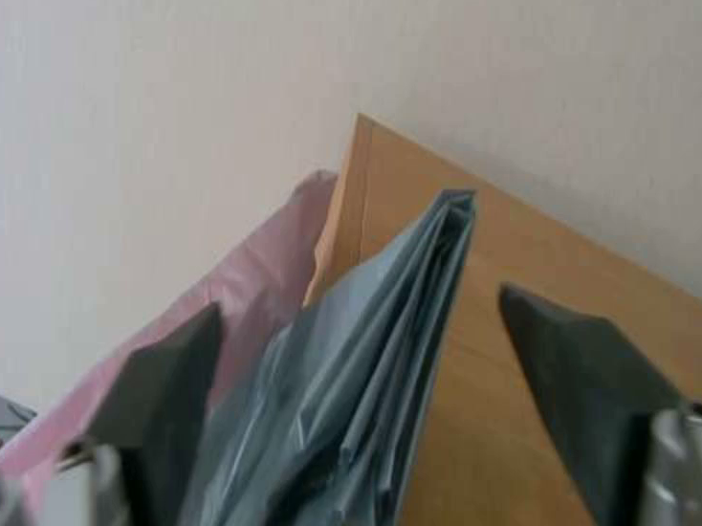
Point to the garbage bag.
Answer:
(363, 370)

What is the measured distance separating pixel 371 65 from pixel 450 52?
0.07 m

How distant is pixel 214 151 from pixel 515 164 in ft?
0.90

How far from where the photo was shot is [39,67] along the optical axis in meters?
0.41

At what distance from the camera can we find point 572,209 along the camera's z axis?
43.7cm

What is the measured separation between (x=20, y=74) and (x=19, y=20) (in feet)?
0.12

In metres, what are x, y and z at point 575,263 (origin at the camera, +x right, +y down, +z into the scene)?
(0.175, 0.000, 0.374)

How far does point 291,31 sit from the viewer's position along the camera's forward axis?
1.294 ft

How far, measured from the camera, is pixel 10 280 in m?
0.49

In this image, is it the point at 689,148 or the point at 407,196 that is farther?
the point at 689,148

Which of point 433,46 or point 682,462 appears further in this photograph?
point 433,46

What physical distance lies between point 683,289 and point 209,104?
45.7 centimetres

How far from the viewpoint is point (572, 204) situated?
0.43m

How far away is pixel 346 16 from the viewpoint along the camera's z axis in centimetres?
39.0

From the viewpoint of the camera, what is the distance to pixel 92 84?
41.5 centimetres

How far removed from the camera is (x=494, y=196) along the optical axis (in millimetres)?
408

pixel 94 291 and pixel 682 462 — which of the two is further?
pixel 94 291

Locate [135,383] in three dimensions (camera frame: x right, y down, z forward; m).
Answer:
(-0.047, 0.020, 0.099)
